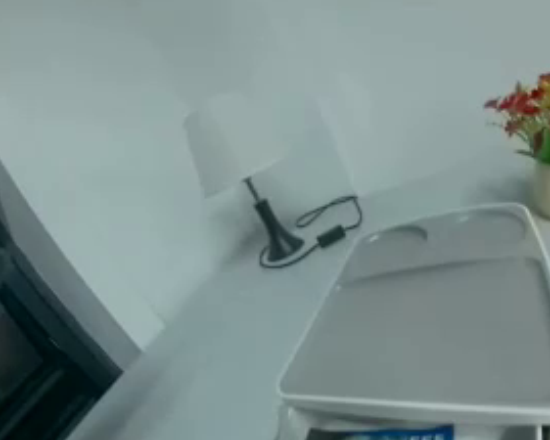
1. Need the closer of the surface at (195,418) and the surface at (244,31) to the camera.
The surface at (195,418)
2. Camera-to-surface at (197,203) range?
95.3 centimetres
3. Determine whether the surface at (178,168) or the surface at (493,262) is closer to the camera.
The surface at (493,262)
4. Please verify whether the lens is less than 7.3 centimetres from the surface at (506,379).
Nope
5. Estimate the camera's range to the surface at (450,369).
15.4 centimetres
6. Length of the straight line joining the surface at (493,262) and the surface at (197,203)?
84.4 centimetres
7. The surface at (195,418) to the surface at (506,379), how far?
36.2 centimetres
